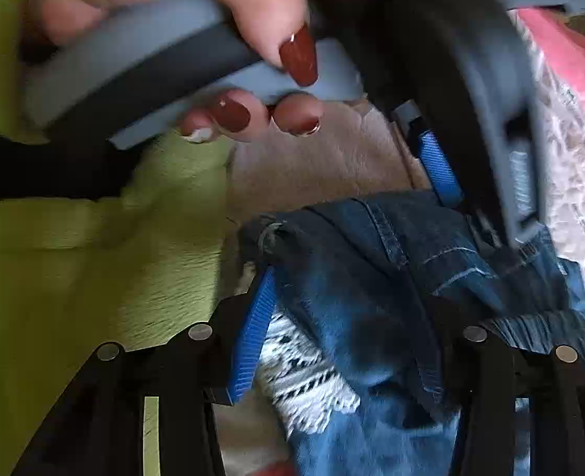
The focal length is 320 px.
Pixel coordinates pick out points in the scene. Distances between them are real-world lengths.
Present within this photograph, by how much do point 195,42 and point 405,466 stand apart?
0.603 feet

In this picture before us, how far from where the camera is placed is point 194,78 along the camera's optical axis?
2.96 inches

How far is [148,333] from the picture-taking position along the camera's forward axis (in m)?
0.11

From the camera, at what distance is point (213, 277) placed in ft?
0.46

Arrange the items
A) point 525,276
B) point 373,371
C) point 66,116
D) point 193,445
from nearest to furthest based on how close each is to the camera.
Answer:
point 193,445, point 66,116, point 373,371, point 525,276

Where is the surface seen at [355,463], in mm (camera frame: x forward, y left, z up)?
(119, -24, -104)

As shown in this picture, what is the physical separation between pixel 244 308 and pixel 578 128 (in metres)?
0.57

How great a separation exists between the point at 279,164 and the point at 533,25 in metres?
0.72

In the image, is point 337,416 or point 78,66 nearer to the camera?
point 78,66

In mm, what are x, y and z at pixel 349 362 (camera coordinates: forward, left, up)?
(113, -20, -47)

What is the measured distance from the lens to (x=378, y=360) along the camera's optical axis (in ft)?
0.36

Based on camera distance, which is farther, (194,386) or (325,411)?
(325,411)

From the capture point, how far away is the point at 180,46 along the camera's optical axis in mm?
69

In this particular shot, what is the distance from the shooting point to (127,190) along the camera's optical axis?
5.54 inches

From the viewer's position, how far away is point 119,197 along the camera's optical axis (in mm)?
143

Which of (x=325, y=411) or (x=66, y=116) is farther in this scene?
(x=325, y=411)

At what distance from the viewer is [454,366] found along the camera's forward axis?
7.0cm

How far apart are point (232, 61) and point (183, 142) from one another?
75 millimetres

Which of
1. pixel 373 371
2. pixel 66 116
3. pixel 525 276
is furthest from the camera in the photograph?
pixel 525 276

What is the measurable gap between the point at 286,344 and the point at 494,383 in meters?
0.08

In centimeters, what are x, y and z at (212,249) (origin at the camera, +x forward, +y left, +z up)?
(14.2, 3.6, -0.6)

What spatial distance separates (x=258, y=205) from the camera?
0.18 m
